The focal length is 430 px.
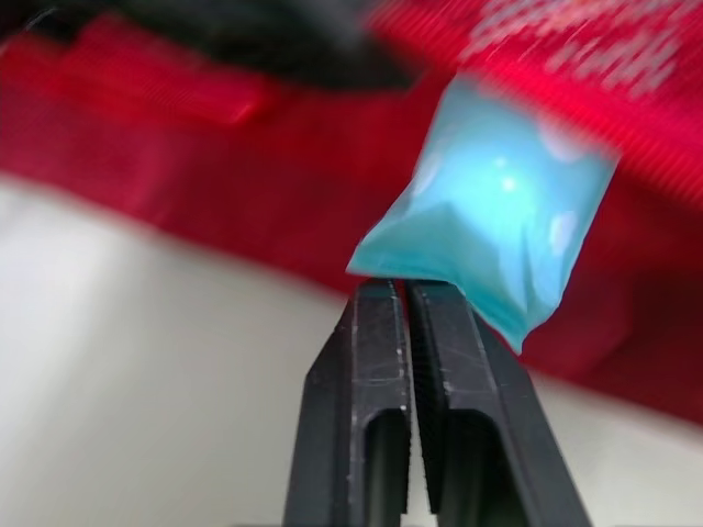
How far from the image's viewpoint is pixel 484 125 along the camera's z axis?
8.9cm

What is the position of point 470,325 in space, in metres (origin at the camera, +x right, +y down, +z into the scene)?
(0.019, 0.011, 0.071)

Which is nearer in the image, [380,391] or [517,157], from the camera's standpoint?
[380,391]

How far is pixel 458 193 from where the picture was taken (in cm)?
8.6

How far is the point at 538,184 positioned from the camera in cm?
8.9

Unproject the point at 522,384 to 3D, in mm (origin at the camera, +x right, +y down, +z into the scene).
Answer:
(25, 18, 63)

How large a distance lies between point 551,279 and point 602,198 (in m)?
0.023

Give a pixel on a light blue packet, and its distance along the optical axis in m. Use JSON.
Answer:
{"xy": [494, 209], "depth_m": 0.087}

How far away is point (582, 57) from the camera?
0.084 metres

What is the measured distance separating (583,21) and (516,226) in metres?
0.043

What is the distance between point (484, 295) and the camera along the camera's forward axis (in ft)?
0.289

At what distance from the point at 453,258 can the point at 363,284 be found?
0.019 metres

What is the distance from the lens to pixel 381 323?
7.0cm

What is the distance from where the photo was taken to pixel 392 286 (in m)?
0.085

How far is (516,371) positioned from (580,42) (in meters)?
0.067

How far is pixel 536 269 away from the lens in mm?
89
